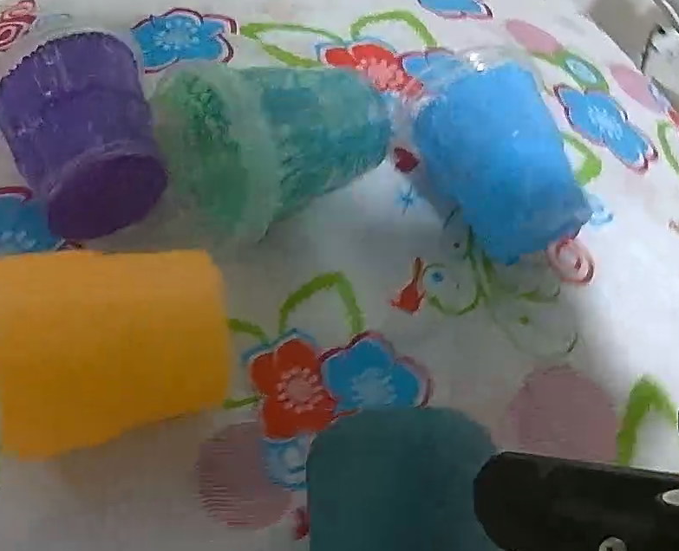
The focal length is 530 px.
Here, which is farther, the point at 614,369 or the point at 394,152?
the point at 394,152

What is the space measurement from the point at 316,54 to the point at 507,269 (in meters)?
0.176

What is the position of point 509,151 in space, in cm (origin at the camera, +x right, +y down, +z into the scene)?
(6.9, -5.4, 20.9)

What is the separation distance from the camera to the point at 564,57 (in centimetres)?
38.1

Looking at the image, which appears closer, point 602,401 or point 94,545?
point 94,545

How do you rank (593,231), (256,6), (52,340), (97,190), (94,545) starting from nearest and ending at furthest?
(52,340)
(94,545)
(97,190)
(593,231)
(256,6)

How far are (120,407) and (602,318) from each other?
218 mm

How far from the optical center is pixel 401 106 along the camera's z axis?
295 millimetres

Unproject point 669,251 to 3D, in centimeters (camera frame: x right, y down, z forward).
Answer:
(19.8, -2.6, 28.0)

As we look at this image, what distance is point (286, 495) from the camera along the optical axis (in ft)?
0.562

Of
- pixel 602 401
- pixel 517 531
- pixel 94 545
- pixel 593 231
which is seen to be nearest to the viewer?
pixel 517 531

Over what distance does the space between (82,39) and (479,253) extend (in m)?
0.200

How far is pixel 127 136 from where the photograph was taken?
0.188 metres

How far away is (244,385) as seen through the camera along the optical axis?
0.191m

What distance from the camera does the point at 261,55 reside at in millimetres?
304

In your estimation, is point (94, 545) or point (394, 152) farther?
point (394, 152)

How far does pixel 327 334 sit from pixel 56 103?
142 mm

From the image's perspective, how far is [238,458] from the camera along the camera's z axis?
176 mm

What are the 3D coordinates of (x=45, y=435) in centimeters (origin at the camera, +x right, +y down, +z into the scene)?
(-8.0, 3.9, 12.3)

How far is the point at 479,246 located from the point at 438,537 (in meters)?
0.153

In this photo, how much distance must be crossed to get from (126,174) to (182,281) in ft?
0.221

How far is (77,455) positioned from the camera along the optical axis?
0.166m

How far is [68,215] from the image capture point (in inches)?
7.49
